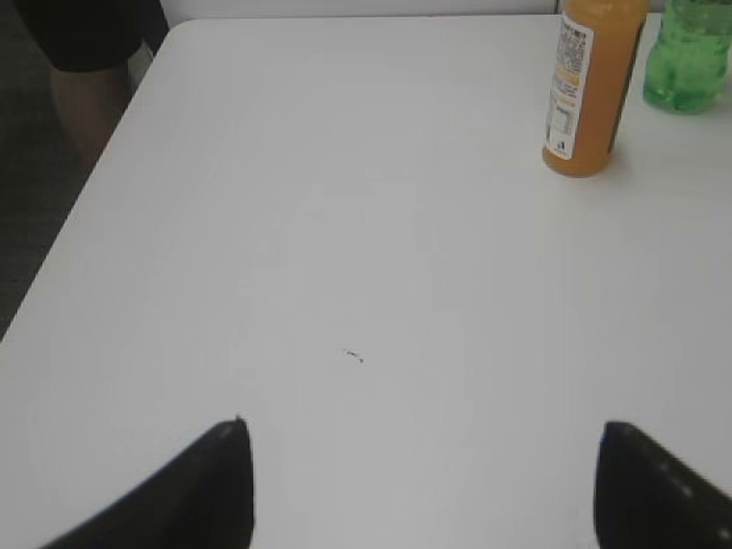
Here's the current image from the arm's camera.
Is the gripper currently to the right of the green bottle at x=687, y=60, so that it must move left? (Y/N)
N

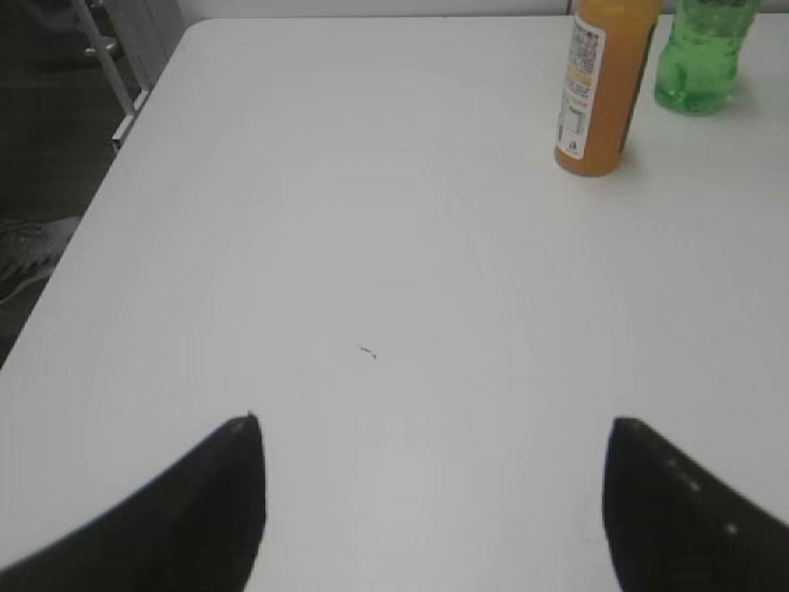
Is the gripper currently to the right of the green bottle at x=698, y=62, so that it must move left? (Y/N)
N

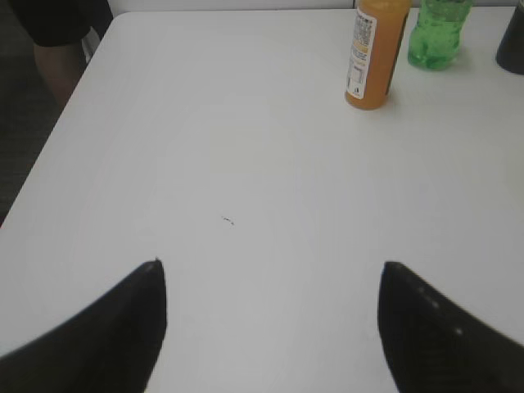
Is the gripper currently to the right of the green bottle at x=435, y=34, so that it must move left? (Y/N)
N

